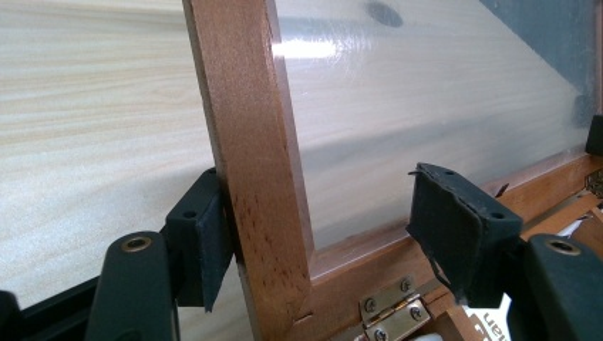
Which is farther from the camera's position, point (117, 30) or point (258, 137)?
point (117, 30)

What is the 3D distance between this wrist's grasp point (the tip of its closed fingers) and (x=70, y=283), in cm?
10.4

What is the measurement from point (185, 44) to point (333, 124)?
11.4 cm

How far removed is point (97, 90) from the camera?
16.6cm

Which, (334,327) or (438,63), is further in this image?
(438,63)

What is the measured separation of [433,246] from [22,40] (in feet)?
0.743

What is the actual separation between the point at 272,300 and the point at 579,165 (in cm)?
20.3

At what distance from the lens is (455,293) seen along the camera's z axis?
0.078 meters

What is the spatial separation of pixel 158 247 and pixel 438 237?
71 millimetres

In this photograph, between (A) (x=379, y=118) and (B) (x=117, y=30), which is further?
(A) (x=379, y=118)

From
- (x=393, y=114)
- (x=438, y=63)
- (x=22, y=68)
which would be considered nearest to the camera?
(x=22, y=68)

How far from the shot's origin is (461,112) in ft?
0.917

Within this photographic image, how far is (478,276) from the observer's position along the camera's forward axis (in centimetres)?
7.1

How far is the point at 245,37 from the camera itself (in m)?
0.073

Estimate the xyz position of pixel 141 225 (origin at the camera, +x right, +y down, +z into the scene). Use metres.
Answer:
(-0.071, 0.024, 0.136)

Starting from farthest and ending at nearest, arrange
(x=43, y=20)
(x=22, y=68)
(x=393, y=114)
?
(x=393, y=114), (x=43, y=20), (x=22, y=68)

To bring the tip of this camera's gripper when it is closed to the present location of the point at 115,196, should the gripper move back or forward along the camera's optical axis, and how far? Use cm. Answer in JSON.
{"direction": "forward", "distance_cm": 2.6}

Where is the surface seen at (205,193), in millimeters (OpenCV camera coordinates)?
(-24, 6, 77)

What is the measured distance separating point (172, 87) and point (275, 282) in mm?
151

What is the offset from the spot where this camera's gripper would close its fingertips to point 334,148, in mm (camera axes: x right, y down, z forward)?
(12, -22, 88)

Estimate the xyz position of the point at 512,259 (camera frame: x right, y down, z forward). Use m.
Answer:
(0.046, 0.019, 0.066)

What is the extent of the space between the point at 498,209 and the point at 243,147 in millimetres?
62

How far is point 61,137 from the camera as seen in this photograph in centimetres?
14.6

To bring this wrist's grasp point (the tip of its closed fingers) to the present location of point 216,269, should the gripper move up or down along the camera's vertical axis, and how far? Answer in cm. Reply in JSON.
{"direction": "down", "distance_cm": 1.7}

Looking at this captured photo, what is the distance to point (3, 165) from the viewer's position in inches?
5.15

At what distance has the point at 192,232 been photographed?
2.60 inches

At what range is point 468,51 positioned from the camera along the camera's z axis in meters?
0.359
